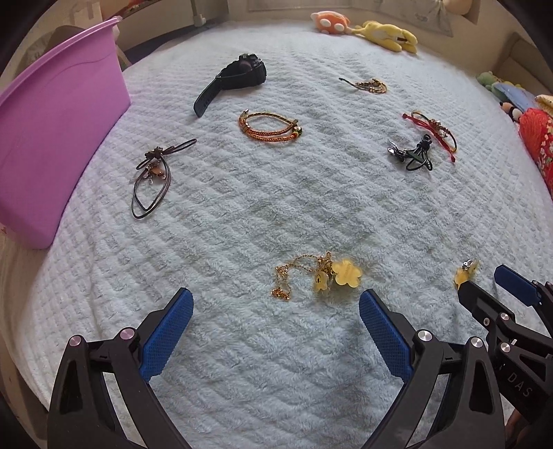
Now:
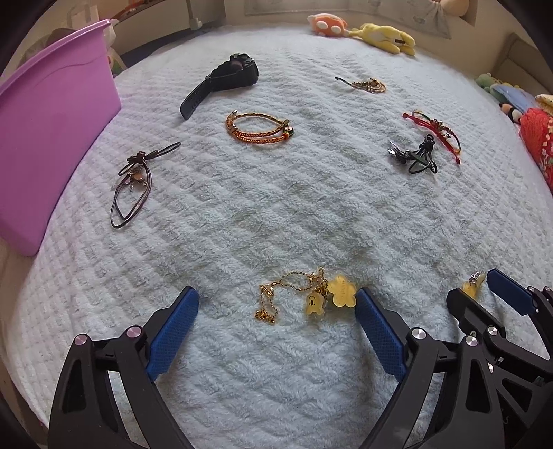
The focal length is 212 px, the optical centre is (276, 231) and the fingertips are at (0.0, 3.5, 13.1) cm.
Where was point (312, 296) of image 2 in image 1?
[318, 274]
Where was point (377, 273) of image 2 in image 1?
[380, 253]
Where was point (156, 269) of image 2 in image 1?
[178, 253]
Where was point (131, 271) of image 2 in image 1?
[155, 257]
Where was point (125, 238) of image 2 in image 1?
[148, 227]
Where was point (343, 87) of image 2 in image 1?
[347, 88]
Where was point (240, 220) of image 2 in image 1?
[257, 211]
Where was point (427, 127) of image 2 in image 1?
[425, 127]
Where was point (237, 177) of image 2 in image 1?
[253, 172]
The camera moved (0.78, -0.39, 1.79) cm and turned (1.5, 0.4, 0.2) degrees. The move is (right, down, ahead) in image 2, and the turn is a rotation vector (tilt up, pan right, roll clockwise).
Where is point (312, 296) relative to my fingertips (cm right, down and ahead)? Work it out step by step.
In image 1: (318, 274)
Lens distortion: small
Corrected for the turn = (318, 274) rotated by (-1.5, -0.4, -0.2) degrees = (317, 280)
Parallax in y = 280 - 296 = -16 px
Pixels from centre = 280 - 231 = 49 px
Depth = (focal length * move down - pixels from centre * move ahead) / parallax = (212 * (-0.39) - 49 * 1.79) / (-16) = (-82.68 - 87.71) / (-16) = -170.39 / (-16) = 10.6 cm
Right of the camera: about 1.9 cm
Down from the camera: about 3.4 cm
From the fingertips = (right, down, depth) - fingertips = (1.9, 3.4, 10.6) - (0.0, 3.5, 13.1) = (1.9, -0.1, -2.5) cm
Between the fingers? yes
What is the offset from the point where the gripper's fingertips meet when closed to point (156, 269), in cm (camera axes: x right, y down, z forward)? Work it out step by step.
In image 1: (178, 253)
Lens distortion: too large to triangulate
Depth: about 11.5 cm
Right of the camera: about -7.5 cm
Down from the camera: about 2.4 cm
From the fingertips = (right, down, depth) - fingertips = (-7.5, 2.4, 11.5) - (0.0, 3.5, 13.1) = (-7.5, -1.1, -1.6) cm
Between the fingers? no
